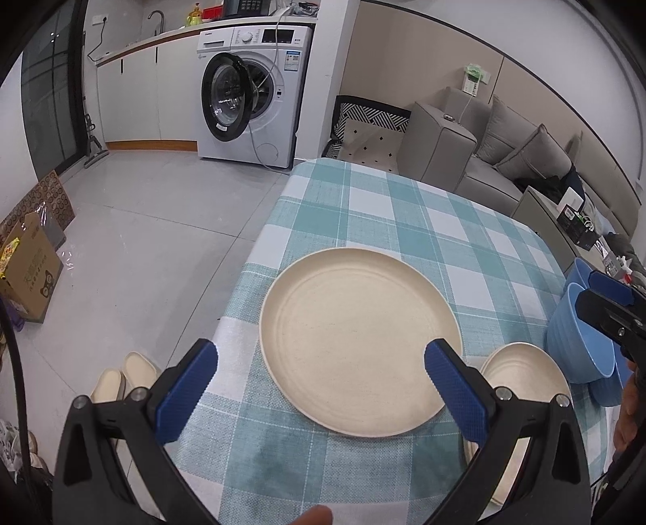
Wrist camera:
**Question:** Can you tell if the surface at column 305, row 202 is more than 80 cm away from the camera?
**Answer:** no

